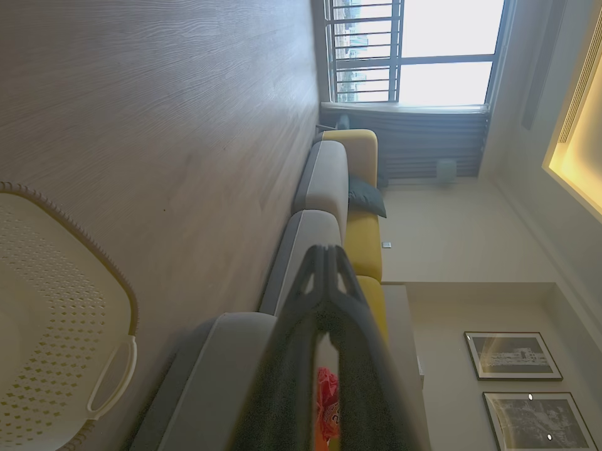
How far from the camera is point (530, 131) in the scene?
10.944 feet

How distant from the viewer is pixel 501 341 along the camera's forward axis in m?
2.52

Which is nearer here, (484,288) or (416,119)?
(484,288)

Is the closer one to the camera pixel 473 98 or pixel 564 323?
pixel 564 323

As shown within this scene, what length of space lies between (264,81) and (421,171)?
2.99 m

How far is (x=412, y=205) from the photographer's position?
3.60 m

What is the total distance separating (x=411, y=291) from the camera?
2.69 meters

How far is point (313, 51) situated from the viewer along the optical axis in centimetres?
311.2

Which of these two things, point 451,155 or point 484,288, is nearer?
point 484,288

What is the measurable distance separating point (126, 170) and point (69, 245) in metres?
0.33

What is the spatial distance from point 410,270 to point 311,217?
1.31 m

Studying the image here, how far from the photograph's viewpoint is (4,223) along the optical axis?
36.4 cm

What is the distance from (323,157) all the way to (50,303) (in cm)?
233.1

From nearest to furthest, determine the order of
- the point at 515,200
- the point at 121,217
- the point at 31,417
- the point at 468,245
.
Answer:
the point at 31,417 < the point at 121,217 < the point at 468,245 < the point at 515,200

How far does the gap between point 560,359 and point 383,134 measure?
9.646 feet

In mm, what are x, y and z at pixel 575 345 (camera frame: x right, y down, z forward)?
(2279, 1010, 2281)

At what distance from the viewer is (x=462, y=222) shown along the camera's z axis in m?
3.30

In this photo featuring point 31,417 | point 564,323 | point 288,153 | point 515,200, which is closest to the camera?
point 31,417

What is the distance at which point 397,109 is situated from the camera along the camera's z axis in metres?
3.62

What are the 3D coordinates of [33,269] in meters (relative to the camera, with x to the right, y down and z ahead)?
(-0.346, 0.057, 0.423)

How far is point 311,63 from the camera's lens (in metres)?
3.03

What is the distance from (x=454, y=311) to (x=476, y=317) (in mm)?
196

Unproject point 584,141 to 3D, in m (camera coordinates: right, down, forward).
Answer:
(2.880, -0.854, 2.737)
